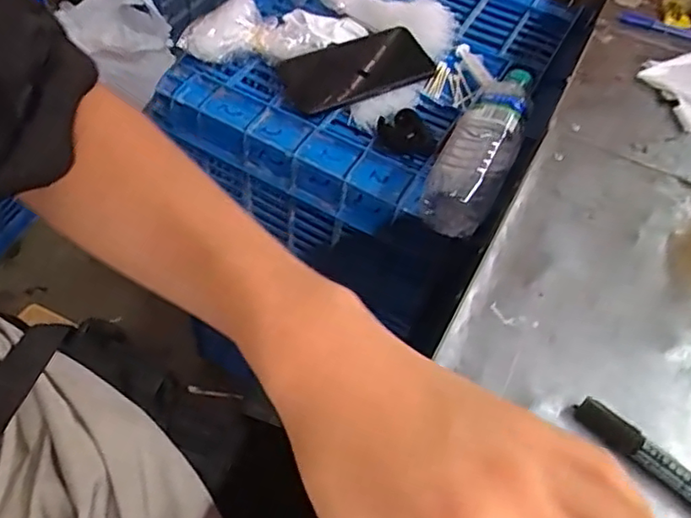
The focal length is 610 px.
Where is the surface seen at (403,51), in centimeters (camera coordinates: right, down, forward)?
(6.7, -24.2, 71.2)

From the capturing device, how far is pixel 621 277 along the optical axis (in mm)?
421

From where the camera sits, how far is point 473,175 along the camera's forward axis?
533mm

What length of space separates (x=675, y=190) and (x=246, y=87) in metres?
0.440

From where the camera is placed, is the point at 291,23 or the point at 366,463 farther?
the point at 291,23

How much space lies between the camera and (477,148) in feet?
1.815

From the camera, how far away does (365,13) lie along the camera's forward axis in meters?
0.748

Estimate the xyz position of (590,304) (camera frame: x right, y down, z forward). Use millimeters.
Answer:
(163, 31, 406)

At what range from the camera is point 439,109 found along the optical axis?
684 millimetres

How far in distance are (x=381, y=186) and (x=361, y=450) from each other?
0.419 m

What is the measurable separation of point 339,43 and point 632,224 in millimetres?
416

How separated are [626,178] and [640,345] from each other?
0.159 metres

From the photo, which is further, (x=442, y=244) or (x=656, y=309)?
(x=442, y=244)

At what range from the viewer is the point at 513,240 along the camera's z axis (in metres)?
0.439

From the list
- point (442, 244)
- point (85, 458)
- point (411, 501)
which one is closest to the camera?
point (411, 501)

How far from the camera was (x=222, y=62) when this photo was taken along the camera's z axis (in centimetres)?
68.5

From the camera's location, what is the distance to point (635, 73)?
22.01 inches

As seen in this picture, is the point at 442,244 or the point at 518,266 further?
the point at 442,244

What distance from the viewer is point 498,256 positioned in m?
0.430

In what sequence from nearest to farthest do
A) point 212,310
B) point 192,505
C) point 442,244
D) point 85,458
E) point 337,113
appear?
point 212,310, point 85,458, point 192,505, point 442,244, point 337,113

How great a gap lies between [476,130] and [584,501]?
41.8 cm

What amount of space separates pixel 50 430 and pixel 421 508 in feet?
0.943

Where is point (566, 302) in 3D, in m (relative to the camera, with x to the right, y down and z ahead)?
(0.148, 0.029, 0.409)
